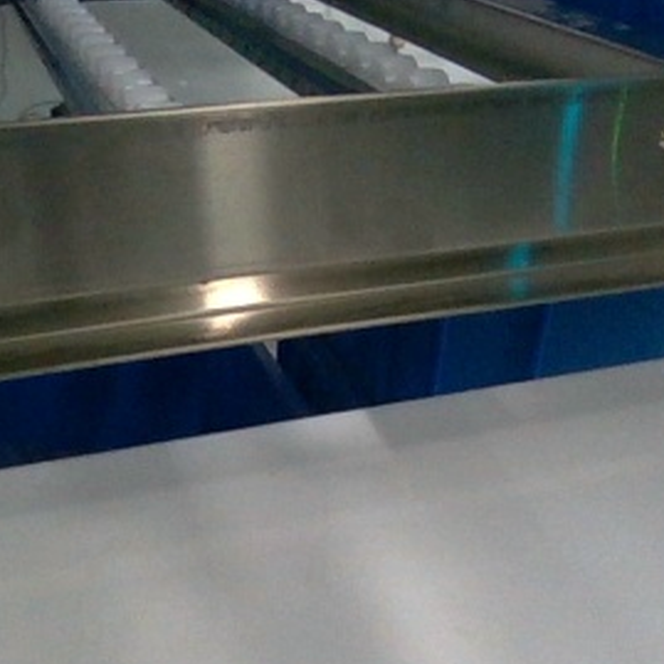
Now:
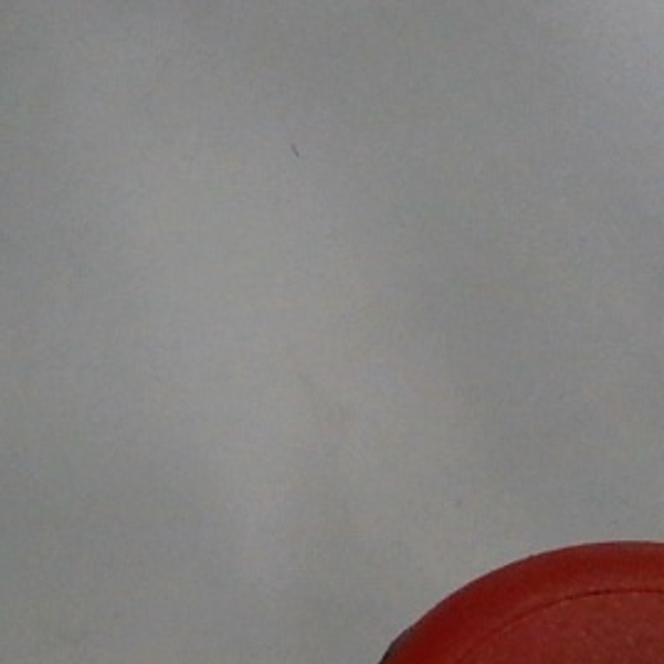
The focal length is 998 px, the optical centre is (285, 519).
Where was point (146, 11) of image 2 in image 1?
[176, 587]
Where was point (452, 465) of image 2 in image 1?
out of view
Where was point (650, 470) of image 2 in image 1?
out of view
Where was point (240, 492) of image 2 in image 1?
out of view
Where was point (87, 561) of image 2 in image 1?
out of view
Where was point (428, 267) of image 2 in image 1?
out of view
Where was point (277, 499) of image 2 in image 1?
out of view
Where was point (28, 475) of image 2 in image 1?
out of view
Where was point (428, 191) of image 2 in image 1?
out of view
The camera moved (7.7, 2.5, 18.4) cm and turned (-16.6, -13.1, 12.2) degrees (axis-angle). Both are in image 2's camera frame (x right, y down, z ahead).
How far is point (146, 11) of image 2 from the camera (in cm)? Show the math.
Match in image 1: (176, 587)
Lens distortion: small
Corrected for the turn = (176, 587) rotated by (16.6, 13.1, -12.2) degrees = (391, 292)
Parallax in y = 292 − 11 = 281 px
Pixels from centre = 292 − 519 = -227 px
Depth = (focal length × move down − pixels from centre × move ahead) / parallax = (998 × 2.5 − (-227) × 18.4) / 281 = (2495 − (-4176.8)) / 281 = 6671.8 / 281 = 23.7 cm
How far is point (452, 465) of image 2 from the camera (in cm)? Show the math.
Match in image 1: out of view, so can't triangulate
Estimated depth ≈ 15.4 cm
